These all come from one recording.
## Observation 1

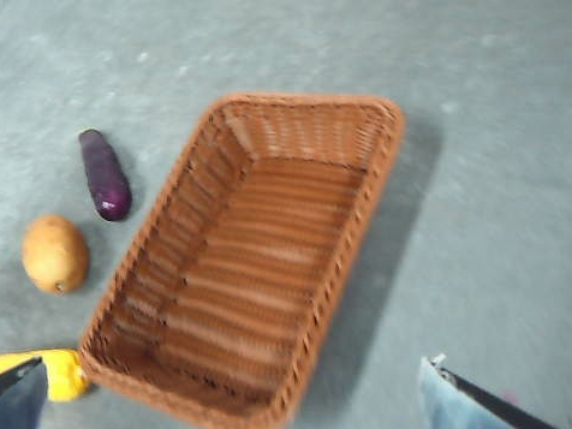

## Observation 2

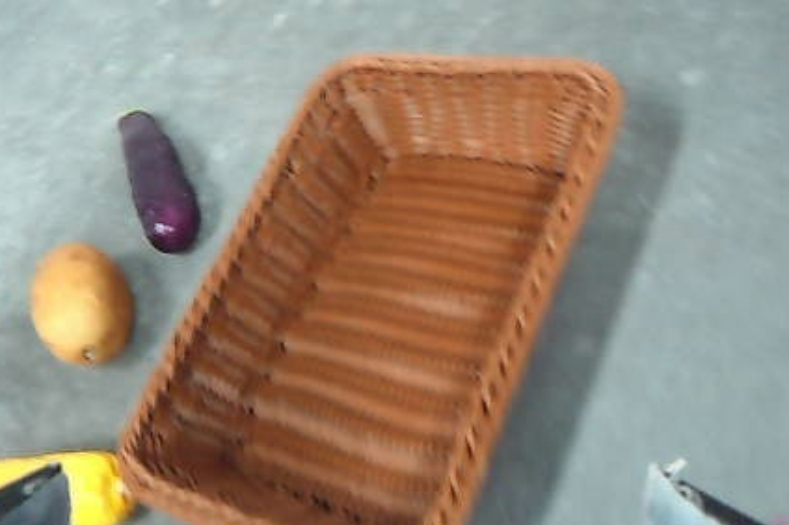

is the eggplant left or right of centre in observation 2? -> left
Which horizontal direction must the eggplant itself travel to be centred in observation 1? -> right
